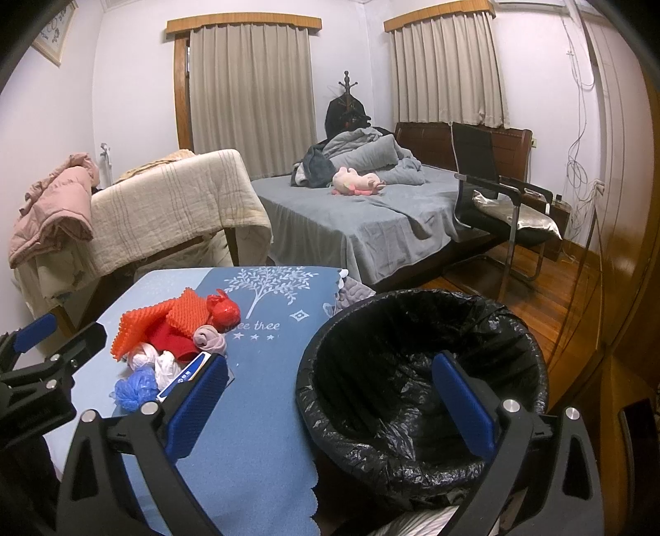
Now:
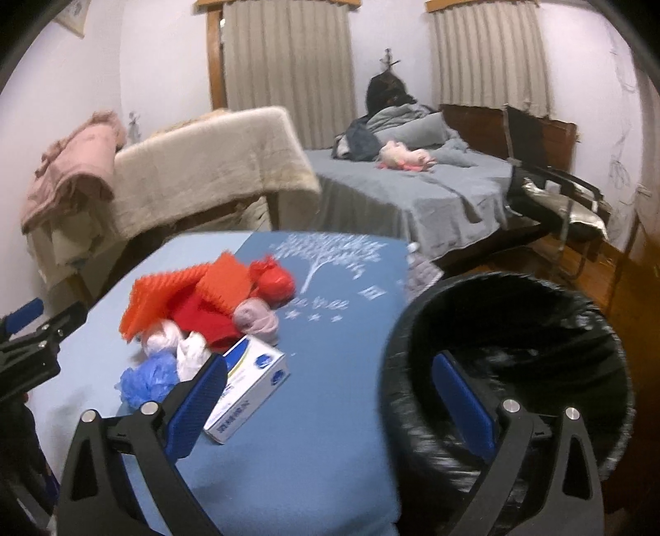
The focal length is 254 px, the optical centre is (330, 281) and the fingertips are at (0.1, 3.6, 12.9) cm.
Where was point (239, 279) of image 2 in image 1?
[198, 310]
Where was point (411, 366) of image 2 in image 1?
[315, 369]
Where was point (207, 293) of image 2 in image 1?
[174, 322]
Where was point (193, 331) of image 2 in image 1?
[165, 350]
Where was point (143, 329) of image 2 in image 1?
[129, 350]
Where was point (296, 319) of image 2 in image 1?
[241, 339]
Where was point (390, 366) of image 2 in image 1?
[302, 370]
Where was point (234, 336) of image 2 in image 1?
[194, 352]
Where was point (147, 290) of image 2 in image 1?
[131, 321]
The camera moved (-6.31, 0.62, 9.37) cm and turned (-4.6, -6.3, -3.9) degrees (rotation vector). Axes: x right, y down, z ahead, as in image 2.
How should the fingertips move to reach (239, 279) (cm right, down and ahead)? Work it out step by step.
Same point in image 1: (198, 310)
Lens distortion: too large to triangulate
Depth ≈ 33.1 cm
Right of the camera ≈ -12.4 cm
Down from the camera ≈ -0.2 cm
Offset = (right, down, depth) - fingertips = (-12.4, -0.2, 33.1) - (0.1, 3.6, 12.9) = (-12.5, -3.8, 20.2) cm
If I closed now, would that point be between the fingertips? no
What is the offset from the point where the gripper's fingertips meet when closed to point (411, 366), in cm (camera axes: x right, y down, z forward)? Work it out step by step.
Same point in image 1: (315, 369)
Lens distortion: too large to triangulate
Depth ≈ 22.6 cm
Right of the camera ≈ 7.8 cm
Down from the camera ≈ 8.3 cm
Offset = (right, down, depth) - fingertips = (7.8, 8.3, 22.6) - (0.1, 3.6, 12.9) = (7.7, 4.7, 9.7) cm
If I closed now, would that point be between the fingertips? no
